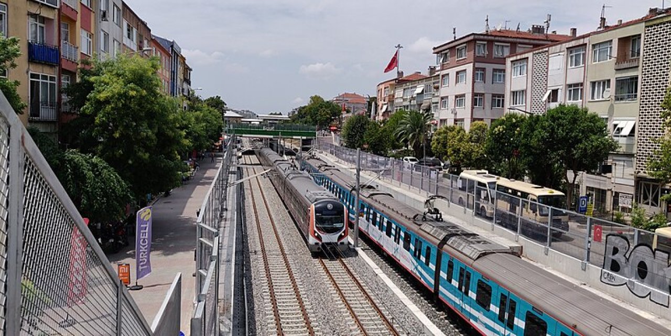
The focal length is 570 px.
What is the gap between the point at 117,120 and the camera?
24531 millimetres

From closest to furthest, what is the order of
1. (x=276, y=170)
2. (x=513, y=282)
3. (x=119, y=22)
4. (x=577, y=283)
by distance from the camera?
(x=513, y=282) < (x=577, y=283) < (x=119, y=22) < (x=276, y=170)

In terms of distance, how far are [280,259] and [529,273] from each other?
12397mm

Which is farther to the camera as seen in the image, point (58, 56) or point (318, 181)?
point (318, 181)

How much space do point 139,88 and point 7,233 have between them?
23272 mm

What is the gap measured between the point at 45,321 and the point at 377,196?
23.9 metres

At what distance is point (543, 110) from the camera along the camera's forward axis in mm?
41062

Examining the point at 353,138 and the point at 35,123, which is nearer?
the point at 35,123

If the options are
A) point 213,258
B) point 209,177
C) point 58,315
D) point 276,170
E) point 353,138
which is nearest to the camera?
point 58,315

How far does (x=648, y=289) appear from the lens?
15266 mm

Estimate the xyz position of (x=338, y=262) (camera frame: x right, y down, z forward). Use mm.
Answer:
(119, 3893, 23359)

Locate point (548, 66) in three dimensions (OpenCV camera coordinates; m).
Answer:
(15.19, -7.19, 40.47)

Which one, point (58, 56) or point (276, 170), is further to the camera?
point (276, 170)

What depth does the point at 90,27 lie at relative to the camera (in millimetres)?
29781

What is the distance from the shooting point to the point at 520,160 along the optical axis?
33000 mm

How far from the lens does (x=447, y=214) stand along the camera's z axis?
28906 millimetres

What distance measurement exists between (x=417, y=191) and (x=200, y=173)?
32835mm

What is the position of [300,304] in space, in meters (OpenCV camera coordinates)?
(-1.11, 4.33, 18.02)

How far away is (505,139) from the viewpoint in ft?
117

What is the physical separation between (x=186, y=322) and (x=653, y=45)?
27.3 meters

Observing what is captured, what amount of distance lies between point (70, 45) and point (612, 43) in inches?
1146

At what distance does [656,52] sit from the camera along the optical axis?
29.6m

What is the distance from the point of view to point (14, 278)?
2.69 metres
